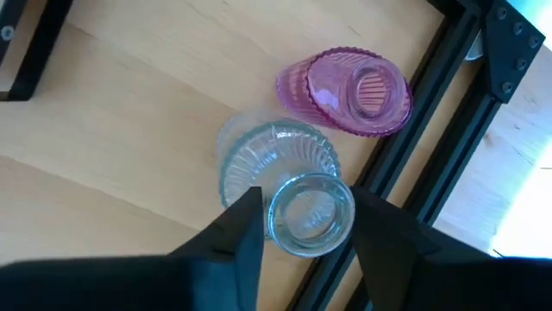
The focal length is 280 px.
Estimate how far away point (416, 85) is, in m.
0.223
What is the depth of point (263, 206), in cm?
9.6
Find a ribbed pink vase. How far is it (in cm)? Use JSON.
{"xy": [343, 90], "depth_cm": 14.1}
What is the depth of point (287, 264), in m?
0.233
